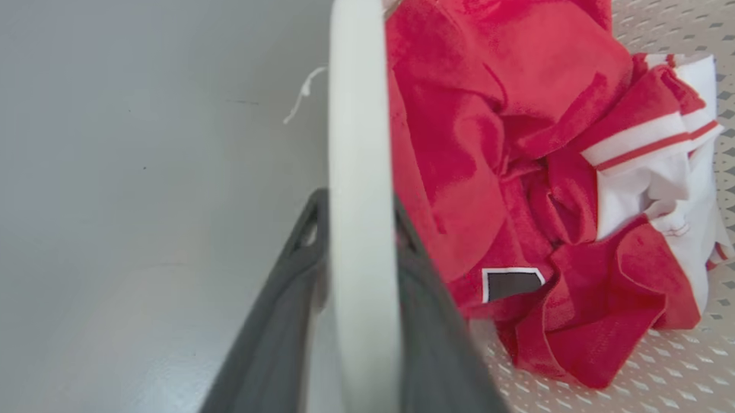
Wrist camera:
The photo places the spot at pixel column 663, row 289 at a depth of 18.6 cm.
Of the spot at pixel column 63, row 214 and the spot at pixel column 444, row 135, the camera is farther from the spot at pixel column 63, row 214.
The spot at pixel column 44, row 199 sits 16.6 cm from the camera.
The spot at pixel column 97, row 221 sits 17.4 cm from the camera.
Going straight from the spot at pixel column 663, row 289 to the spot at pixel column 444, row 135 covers 14.3 cm.
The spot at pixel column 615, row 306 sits 18.7 cm from the camera.
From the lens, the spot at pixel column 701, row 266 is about 19.2 cm away.
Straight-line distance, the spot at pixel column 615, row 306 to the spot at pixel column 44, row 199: 28.1 cm.
